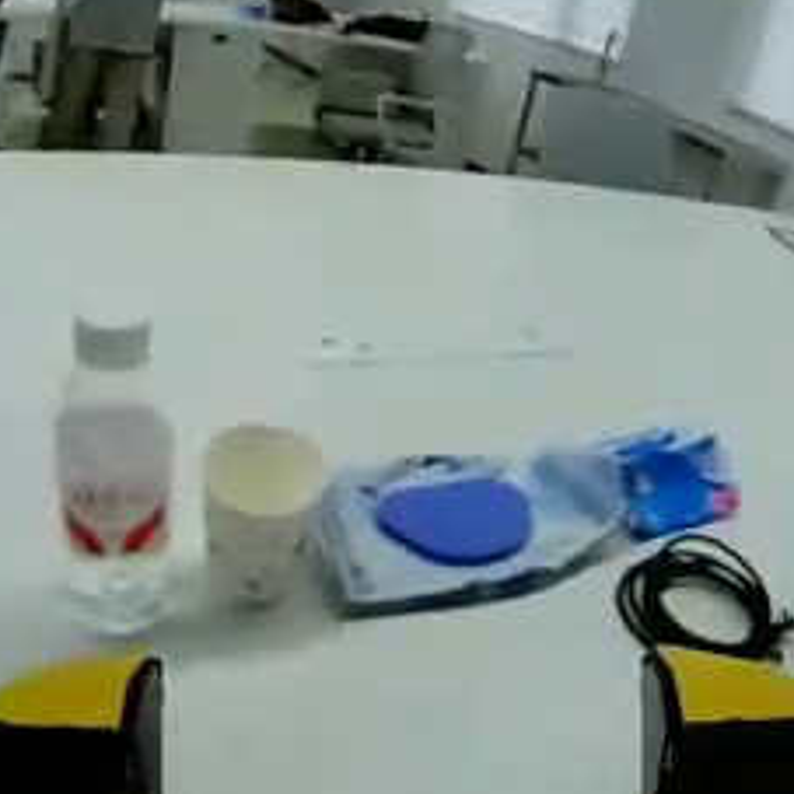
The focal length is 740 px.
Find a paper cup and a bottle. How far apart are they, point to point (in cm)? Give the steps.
Paper cup: at (264, 473), depth ≈ 37.7 cm
Bottle: at (110, 438), depth ≈ 29.2 cm
Offset across the image ≈ 5.8 cm
Depth offset = 37.7 - 29.2 = 8.5 cm
Straight-line distance = √(offset across the image² + depth offset²) = √(5.8² + 8.5²) = 10.3 cm
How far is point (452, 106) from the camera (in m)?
3.283
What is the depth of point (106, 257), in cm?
73.1
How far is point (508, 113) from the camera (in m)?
3.774
